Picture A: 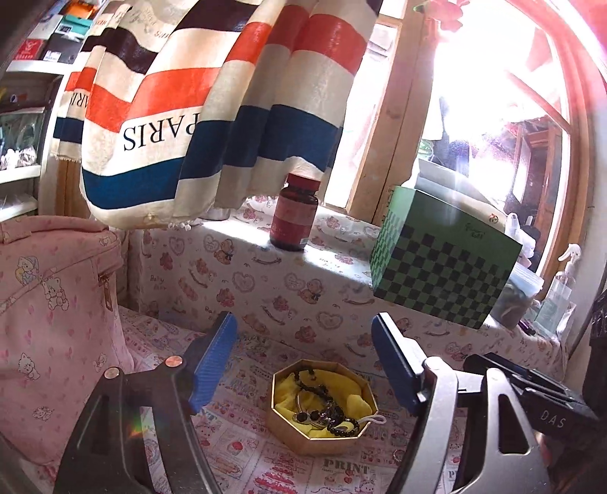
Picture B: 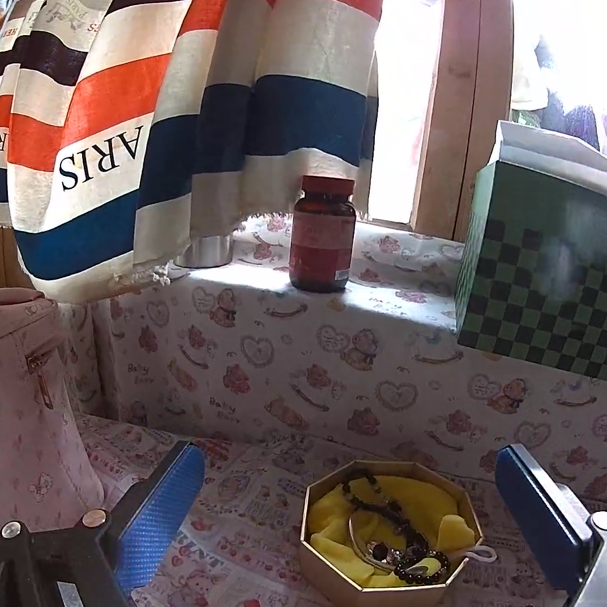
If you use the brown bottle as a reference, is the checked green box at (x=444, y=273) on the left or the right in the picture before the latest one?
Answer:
Right
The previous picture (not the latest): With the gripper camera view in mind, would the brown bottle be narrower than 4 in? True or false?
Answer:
True
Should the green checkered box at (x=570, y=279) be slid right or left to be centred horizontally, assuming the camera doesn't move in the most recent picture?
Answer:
Left
